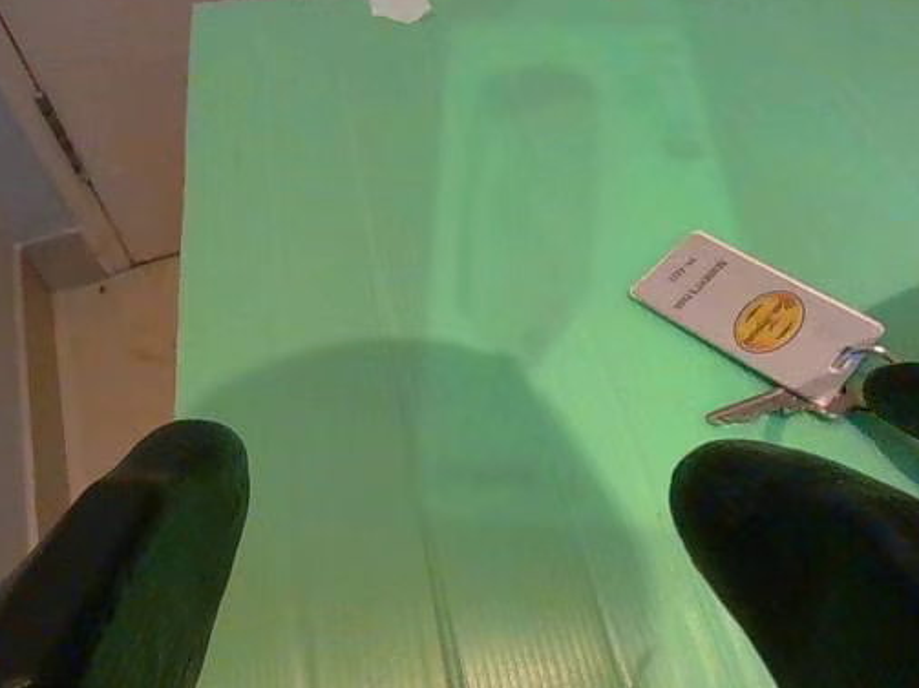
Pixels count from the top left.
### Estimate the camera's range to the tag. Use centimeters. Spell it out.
Twenty-seven centimetres

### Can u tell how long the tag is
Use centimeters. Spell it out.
Eight centimetres

